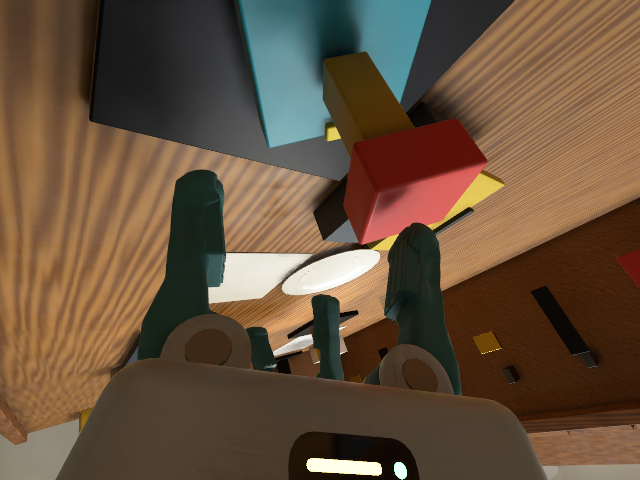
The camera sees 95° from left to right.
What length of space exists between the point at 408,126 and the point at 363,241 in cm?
6.3

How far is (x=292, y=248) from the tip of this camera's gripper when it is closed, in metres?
0.394

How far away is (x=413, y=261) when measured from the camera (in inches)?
4.21

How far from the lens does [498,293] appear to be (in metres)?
1.438

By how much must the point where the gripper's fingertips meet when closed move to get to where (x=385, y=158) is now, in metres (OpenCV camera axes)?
(0.030, -0.025, -0.001)

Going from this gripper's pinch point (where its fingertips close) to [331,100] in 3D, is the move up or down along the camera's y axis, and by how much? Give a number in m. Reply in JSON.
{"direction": "up", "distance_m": 0.075}

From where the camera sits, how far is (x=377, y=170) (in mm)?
119

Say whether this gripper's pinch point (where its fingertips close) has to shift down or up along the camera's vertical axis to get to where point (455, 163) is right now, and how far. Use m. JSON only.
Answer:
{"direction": "up", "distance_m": 0.023}

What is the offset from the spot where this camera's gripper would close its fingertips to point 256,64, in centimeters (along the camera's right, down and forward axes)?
(-3.4, -9.2, 4.5)

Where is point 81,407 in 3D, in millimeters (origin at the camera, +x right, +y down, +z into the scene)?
(-1021, 717, 1246)

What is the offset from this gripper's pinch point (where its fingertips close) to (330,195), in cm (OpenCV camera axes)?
(1.7, -5.1, 27.3)

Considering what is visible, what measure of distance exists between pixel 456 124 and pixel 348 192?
5.8 centimetres

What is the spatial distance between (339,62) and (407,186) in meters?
0.098

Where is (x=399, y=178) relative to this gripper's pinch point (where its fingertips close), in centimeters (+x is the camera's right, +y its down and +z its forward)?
(3.5, -1.6, -0.5)

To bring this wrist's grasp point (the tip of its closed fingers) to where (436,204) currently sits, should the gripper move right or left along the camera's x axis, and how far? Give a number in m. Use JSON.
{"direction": "right", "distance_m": 0.060}

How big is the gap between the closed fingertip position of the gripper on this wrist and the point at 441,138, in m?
0.066

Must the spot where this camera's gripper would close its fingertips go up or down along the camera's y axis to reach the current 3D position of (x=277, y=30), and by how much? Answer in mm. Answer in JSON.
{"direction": "up", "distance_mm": 103}

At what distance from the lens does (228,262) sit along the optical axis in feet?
1.557

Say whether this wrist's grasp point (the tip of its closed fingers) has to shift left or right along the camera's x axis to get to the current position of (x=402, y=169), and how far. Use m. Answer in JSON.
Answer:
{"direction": "right", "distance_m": 0.037}

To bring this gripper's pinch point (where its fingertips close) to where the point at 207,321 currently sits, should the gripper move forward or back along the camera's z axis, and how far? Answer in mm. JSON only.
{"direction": "back", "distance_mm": 57}
